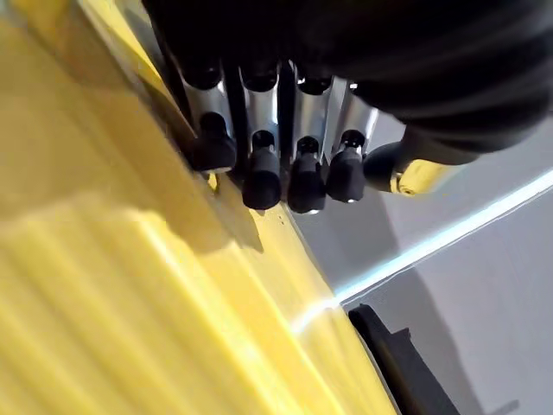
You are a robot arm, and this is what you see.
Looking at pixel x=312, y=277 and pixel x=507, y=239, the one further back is pixel x=507, y=239.
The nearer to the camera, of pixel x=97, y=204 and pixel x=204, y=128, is pixel x=97, y=204.
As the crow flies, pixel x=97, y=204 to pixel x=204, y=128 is 2 inches.
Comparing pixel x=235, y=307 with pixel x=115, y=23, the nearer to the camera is pixel x=235, y=307.
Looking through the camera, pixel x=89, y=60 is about 3 inches away.
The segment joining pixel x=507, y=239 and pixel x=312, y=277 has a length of 30 inches.
